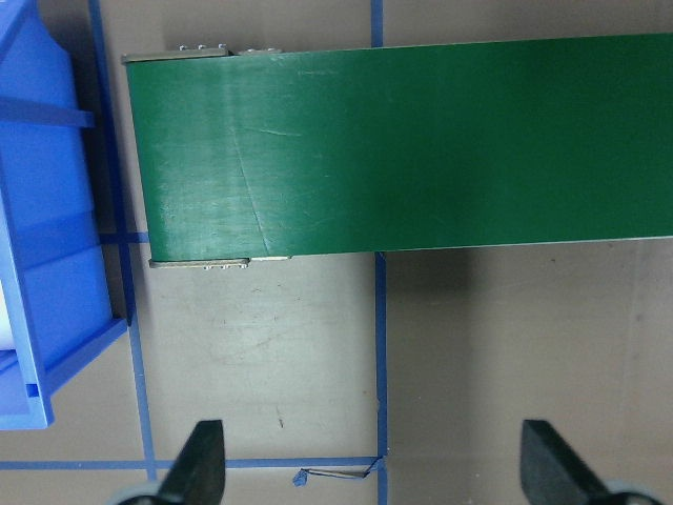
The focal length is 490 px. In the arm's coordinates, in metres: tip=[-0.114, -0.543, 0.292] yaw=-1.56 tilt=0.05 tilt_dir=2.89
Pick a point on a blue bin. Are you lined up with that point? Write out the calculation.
Blue bin: pixel (57, 323)
Going straight down, the gripper lands at: (358, 264)
Error right in the image ≈ -0.235 m
Error up in the image ≈ -0.026 m
Image right, in the arm's axes = (cos(yaw), sin(yaw)) = (cos(-1.56), sin(-1.56)) = (0.011, -1.000)
Image up, in the arm's axes = (-sin(yaw), cos(yaw)) = (1.000, 0.011)
Move = error right × image right + error up × image up = -0.235 × (0.011, -1.000) + (-0.026) × (1.000, 0.011) = (-0.029, 0.235) m
New position = tip + move = (-0.114, -0.543) + (-0.029, 0.235) = (-0.143, -0.308) m
Length of the move = √((-0.029)² + 0.235²) = 0.237 m
Lined up (within 0.02 m)? 0.237 ≥ 0.02, so no
